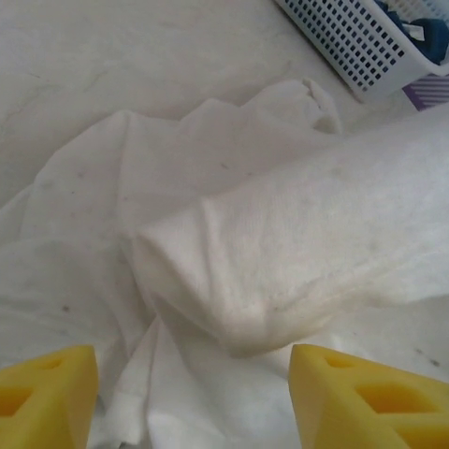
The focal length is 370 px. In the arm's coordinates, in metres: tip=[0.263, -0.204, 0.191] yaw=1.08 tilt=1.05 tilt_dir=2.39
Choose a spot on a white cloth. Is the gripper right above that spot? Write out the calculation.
White cloth: at (40, 282)
Spot straight below the gripper: (79, 410)
Error right in the picture ≈ -0.038 m
Error up in the picture ≈ 0.062 m
Picture right, in the arm's axes = (cos(yaw), sin(yaw)) = (cos(1.08), sin(1.08)) = (0.471, 0.882)
Picture up, in the arm's axes = (-sin(yaw), cos(yaw)) = (-0.882, 0.471)
Move = error right × picture right + error up × picture up = -0.038 × (0.471, 0.882) + 0.062 × (-0.882, 0.471) = (-0.073, -0.004) m
Goal = tip + move = (0.263, -0.204) + (-0.073, -0.004) = (0.190, -0.208) m
Distance to move = √((-0.073)² + (-0.004)²) = 0.073 m
Lined up (within 0.02 m)? 0.073 ≥ 0.02, so no
